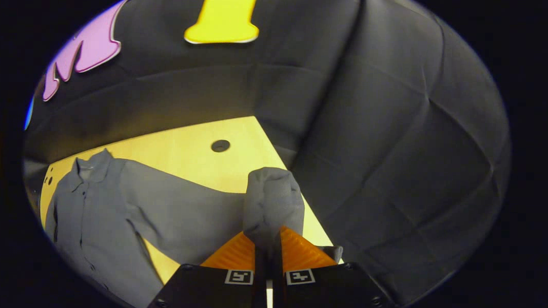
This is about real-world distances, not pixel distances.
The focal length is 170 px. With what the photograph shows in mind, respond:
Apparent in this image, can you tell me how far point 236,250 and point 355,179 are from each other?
0.461m

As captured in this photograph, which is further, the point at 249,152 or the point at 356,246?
the point at 356,246

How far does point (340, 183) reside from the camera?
0.500m

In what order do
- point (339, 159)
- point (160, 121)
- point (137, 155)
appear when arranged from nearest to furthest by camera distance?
point (137, 155)
point (160, 121)
point (339, 159)

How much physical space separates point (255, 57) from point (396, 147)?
1.426 ft

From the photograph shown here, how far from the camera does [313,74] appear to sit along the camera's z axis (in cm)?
41.6

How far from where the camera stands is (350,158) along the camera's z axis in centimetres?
44.9

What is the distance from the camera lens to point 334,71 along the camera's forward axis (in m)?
0.383

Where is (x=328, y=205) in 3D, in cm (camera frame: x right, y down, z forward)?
(20.4, 21.5, 56.2)

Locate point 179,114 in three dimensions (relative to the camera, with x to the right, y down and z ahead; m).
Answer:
(-0.263, -0.129, 0.392)

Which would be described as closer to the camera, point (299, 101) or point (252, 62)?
point (252, 62)

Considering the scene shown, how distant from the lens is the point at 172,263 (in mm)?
165

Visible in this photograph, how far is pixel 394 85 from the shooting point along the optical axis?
0.281 m

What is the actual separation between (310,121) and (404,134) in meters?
0.302

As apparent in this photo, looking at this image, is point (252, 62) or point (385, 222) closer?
point (252, 62)

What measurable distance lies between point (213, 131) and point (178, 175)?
18.0 cm

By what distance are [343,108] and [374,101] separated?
9.3 cm

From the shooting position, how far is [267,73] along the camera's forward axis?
38.1cm

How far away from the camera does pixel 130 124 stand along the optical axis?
0.334 m

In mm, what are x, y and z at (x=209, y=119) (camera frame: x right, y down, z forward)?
(-193, -118, 457)

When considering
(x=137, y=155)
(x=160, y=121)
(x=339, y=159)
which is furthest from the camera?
(x=339, y=159)

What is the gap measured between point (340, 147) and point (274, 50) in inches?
13.77

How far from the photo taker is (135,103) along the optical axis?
0.945ft
